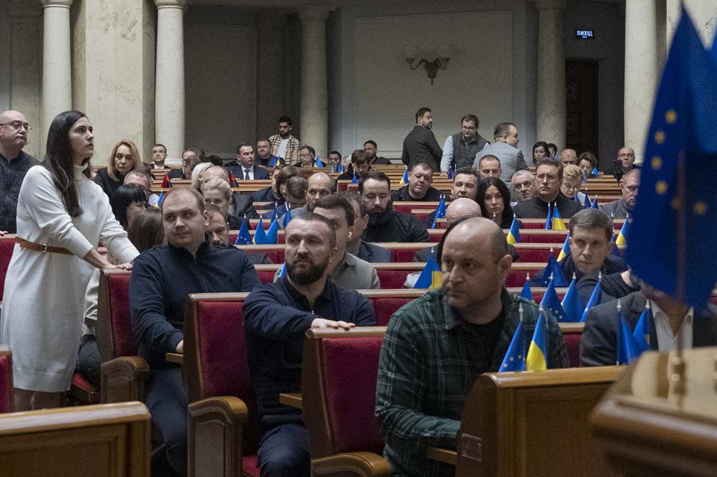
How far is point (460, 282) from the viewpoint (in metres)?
3.51

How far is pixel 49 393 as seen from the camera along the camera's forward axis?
5298 mm

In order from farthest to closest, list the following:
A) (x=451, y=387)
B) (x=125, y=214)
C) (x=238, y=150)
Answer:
(x=238, y=150)
(x=125, y=214)
(x=451, y=387)

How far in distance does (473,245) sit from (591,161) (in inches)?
452

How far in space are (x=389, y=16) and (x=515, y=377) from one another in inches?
609

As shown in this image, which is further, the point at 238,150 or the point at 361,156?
the point at 238,150

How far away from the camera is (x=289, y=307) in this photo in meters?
4.25

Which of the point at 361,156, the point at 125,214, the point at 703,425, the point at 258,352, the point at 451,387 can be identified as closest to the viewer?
the point at 703,425

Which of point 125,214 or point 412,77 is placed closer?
point 125,214

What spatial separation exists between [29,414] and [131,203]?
4155mm

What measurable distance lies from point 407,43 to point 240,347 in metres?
13.9

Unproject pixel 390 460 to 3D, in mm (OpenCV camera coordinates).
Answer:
(83, 593, 3629)

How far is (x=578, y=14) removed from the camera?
1845 centimetres

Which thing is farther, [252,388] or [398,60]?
[398,60]

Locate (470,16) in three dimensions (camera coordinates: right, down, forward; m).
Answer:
(1.49, -2.97, 17.89)

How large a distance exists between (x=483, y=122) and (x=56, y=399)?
13.1 m

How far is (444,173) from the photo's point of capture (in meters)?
14.1

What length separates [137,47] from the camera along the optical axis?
15966 mm

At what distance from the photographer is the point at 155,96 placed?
53.6ft

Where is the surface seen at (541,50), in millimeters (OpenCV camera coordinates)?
(2370, -2458, 17560)

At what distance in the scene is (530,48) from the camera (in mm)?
17735

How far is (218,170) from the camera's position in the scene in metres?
7.40

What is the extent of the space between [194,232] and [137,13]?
11.4 m
